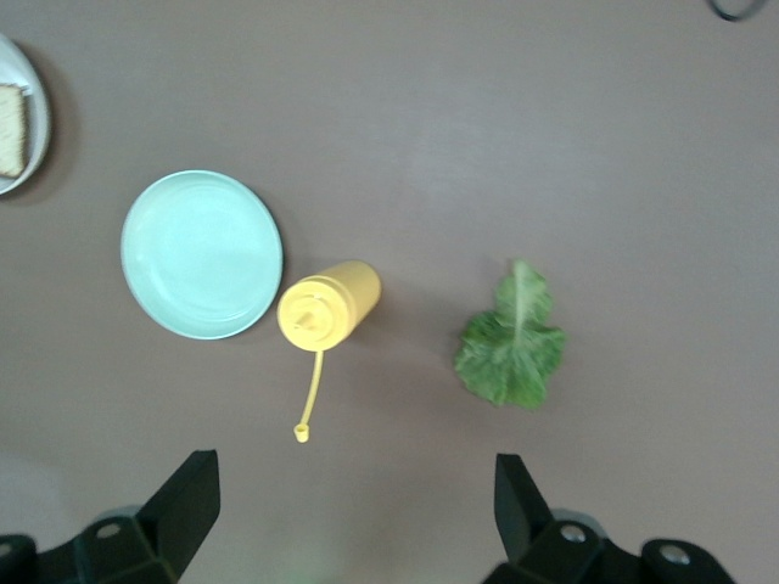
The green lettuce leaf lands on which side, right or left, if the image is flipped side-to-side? left
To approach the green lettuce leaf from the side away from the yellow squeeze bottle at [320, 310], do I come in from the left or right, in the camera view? right
